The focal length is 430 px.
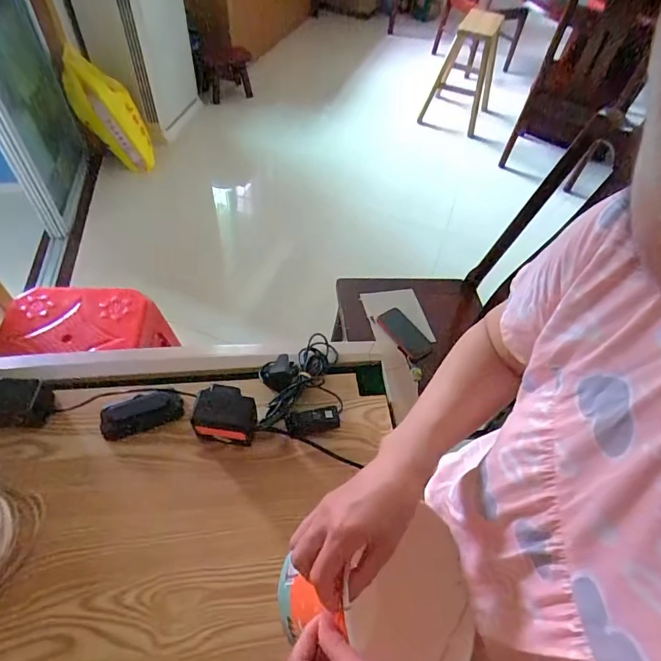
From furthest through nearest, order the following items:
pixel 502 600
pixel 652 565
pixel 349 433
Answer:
pixel 349 433 → pixel 502 600 → pixel 652 565

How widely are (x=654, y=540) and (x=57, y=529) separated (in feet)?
1.983

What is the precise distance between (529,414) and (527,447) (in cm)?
2.8

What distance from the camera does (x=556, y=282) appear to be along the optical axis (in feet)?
1.028

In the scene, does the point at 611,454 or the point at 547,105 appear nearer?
the point at 611,454

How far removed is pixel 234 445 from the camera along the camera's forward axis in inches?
23.85

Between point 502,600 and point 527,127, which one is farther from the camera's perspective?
point 527,127

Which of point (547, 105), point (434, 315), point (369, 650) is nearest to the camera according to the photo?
point (369, 650)

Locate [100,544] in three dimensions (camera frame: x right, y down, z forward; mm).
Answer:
(-279, 260, 525)

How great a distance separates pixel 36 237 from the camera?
77.24 inches

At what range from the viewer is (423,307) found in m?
1.227

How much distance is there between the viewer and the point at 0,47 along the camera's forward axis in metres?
1.696

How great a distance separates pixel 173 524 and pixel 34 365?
349mm

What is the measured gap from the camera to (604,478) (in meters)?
0.268

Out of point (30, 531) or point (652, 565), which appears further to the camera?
point (30, 531)

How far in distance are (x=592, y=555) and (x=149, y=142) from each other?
287.8 centimetres

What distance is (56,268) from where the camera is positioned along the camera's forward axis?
81.91 inches

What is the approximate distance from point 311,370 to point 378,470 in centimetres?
31.1

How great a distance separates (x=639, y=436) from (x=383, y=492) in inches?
7.13

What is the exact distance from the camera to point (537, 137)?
249.4 centimetres

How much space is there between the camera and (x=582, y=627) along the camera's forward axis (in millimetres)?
273

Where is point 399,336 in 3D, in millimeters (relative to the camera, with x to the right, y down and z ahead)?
(190, 15, 1187)

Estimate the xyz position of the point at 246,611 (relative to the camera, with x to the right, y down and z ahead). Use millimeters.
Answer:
(-96, 321, 496)
